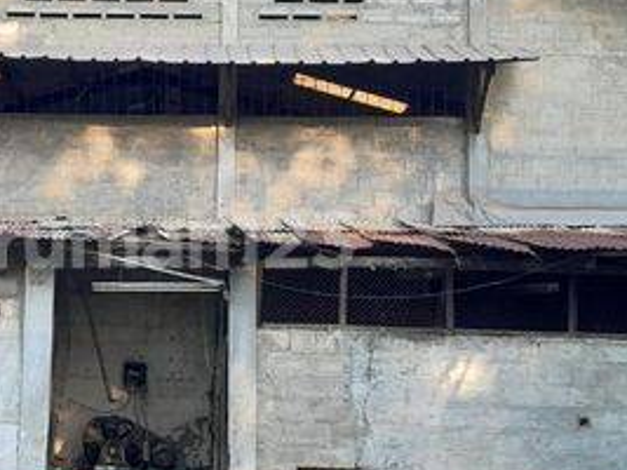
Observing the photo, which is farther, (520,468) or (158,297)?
(158,297)

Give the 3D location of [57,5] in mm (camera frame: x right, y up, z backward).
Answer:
(-2814, 2533, -14240)

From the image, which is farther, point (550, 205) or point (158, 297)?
point (158, 297)

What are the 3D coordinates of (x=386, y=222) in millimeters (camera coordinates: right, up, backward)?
(755, 137, -14152)

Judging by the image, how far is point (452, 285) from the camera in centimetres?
1350

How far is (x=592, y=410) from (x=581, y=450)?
410 millimetres

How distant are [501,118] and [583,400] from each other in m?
3.16

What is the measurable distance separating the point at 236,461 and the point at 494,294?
3168 millimetres

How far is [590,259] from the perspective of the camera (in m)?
13.1

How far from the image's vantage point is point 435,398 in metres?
13.2

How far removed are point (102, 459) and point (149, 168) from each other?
4.28 meters

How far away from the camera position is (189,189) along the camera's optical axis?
1402cm

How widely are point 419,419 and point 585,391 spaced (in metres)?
1.65

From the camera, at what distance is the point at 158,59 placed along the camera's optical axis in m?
13.3

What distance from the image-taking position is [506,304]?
45.3ft

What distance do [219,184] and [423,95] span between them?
2.45 meters

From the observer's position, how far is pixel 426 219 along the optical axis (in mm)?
14196

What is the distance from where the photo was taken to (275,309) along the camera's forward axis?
13317 millimetres

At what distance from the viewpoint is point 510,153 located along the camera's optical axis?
1443 cm

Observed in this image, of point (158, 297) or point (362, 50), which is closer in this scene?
point (362, 50)

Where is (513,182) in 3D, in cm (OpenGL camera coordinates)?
(210, 56, -1440)
